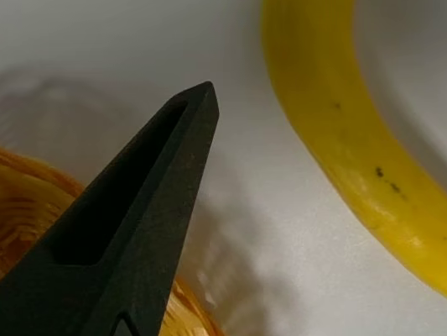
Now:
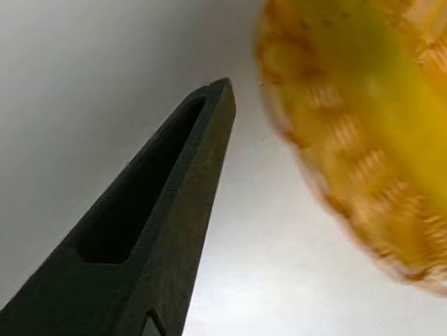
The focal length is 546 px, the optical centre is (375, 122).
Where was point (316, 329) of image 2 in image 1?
out of view
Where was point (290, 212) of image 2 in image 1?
out of view
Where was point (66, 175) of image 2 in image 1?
out of view
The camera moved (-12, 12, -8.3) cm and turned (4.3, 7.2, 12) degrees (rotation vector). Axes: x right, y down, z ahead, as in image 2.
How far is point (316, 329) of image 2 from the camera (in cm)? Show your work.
Match in image 1: out of view, so can't triangulate
Depth ≈ 28.8 cm
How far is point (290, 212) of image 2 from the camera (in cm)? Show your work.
Match in image 1: out of view, so can't triangulate
Depth ≈ 28.5 cm
